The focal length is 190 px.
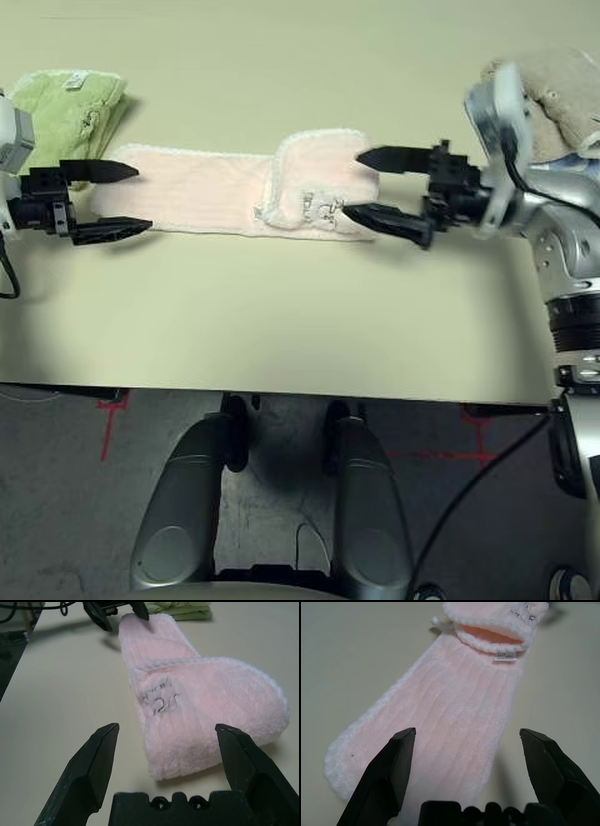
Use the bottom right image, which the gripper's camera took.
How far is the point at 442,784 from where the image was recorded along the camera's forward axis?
0.143 metres

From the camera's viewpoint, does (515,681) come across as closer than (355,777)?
No

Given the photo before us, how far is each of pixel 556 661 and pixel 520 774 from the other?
6.68 inches

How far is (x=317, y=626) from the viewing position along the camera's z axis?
30.6cm

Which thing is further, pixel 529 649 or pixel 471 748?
pixel 529 649

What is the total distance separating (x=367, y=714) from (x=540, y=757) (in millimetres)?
154

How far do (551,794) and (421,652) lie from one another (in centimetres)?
22.7

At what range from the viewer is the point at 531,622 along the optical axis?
25.8 cm

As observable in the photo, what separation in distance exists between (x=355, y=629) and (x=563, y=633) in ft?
1.080

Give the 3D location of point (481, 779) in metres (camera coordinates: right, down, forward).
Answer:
(0.024, 0.049, 0.145)

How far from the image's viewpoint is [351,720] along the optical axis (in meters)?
0.183

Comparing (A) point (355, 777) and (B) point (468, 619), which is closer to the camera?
(A) point (355, 777)

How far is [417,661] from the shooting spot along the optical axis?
23.5 cm

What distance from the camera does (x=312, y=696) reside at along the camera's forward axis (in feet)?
0.671

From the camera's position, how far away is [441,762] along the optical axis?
0.154 meters

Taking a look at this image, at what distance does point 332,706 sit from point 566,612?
395mm

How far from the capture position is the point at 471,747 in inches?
6.37

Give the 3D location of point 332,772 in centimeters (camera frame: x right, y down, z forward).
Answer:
(-9.4, 4.4, 14.5)

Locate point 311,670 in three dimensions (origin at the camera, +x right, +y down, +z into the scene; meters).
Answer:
(-0.180, -0.060, 0.234)

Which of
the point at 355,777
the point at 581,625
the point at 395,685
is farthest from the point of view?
the point at 581,625

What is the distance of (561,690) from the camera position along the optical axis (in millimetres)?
204

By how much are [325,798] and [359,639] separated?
23.3 centimetres

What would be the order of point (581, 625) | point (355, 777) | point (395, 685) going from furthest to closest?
1. point (581, 625)
2. point (395, 685)
3. point (355, 777)
